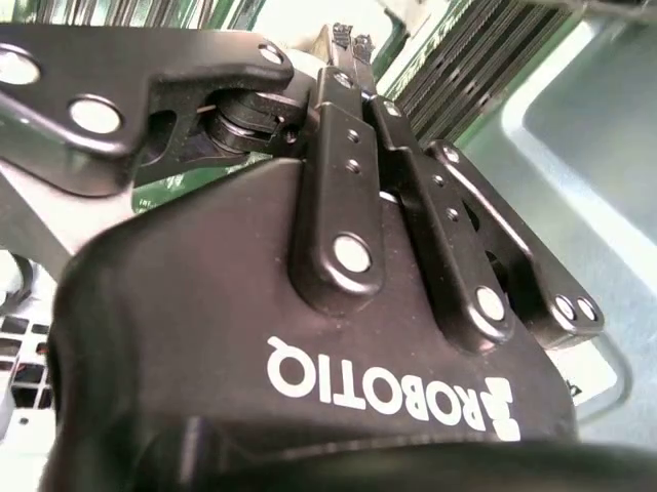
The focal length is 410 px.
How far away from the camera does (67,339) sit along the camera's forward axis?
0.059m

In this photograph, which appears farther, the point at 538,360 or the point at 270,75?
the point at 270,75

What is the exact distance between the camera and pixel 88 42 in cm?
8.1

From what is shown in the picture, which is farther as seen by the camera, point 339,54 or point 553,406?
point 339,54

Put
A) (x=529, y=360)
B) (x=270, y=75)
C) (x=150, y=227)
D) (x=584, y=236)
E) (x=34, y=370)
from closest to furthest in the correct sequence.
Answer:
(x=150, y=227)
(x=529, y=360)
(x=270, y=75)
(x=584, y=236)
(x=34, y=370)

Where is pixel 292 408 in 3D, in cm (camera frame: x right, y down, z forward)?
(-0.5, 2.3, 5.8)

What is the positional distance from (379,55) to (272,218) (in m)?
0.106

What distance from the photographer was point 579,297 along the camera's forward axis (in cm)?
10.6

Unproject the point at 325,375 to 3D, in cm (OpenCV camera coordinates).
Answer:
(0.0, 2.1, 6.4)

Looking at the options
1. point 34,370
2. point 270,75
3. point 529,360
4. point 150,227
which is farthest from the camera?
point 34,370

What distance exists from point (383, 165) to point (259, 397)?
0.263 ft

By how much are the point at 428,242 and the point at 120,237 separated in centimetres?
6.2

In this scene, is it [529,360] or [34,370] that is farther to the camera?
[34,370]

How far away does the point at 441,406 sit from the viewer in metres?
0.070

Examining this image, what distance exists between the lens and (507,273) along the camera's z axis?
11.4cm

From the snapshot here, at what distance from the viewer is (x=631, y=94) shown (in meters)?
0.149

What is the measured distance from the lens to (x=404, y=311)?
0.081 m

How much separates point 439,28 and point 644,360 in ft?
0.441

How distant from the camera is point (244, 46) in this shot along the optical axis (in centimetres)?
11.0

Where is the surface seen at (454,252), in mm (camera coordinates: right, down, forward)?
(27, 2, 86)

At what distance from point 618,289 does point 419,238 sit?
8.3 centimetres

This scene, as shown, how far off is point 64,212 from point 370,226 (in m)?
0.056

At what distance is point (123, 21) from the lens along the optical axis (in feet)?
0.431
